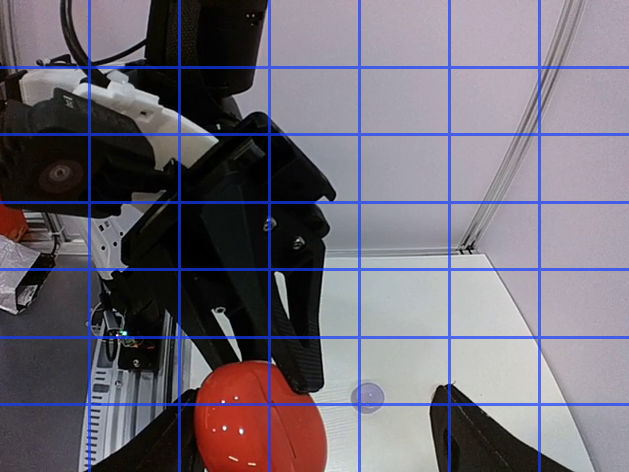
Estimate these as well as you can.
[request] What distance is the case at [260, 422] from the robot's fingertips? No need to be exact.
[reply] 2 cm away.
